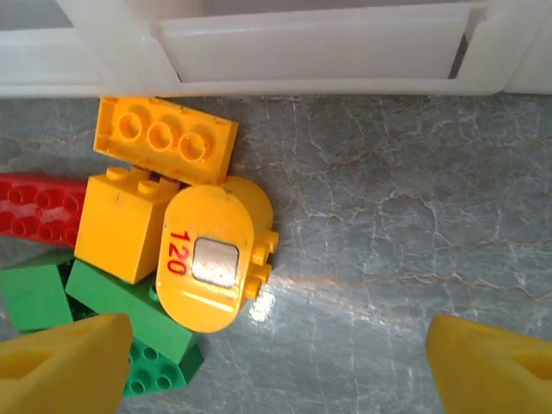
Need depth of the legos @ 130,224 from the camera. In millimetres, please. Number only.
140
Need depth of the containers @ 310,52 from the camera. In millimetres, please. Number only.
101
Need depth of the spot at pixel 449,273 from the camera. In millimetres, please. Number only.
145
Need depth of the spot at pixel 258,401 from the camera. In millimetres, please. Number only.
180
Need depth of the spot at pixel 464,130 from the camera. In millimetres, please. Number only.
133
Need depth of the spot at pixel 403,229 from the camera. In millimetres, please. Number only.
146
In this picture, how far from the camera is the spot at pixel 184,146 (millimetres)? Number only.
149
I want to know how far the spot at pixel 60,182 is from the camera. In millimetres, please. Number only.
162
